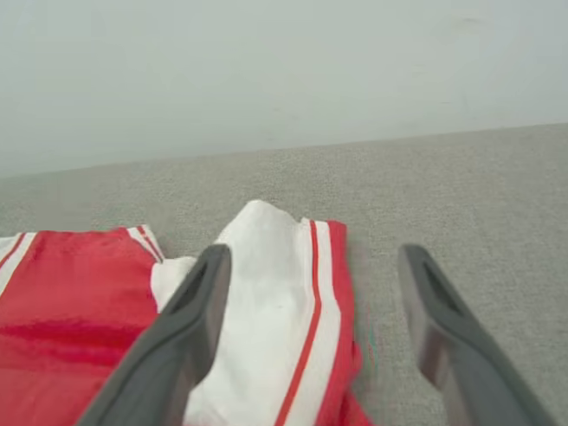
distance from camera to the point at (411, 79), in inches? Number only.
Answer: 21.6
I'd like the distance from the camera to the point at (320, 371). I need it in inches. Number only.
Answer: 7.5
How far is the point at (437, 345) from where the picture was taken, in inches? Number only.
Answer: 3.1
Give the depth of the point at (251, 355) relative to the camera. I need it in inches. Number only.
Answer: 7.9
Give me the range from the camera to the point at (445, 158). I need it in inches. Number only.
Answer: 14.8
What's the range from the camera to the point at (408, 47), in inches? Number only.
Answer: 20.8
